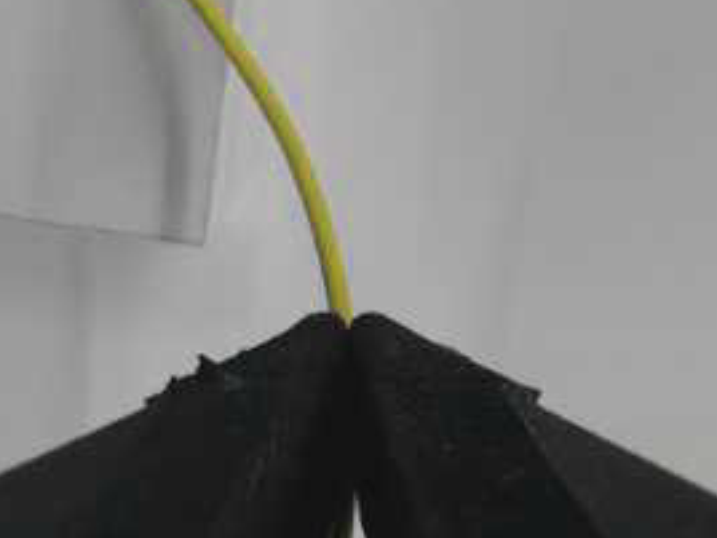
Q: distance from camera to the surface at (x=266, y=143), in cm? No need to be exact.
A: 22
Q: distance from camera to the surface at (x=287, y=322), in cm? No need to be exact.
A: 22
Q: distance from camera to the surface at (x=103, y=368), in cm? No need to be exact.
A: 22
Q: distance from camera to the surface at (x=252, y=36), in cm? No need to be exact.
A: 21
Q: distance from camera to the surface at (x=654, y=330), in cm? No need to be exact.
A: 22
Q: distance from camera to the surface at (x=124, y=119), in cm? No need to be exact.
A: 20
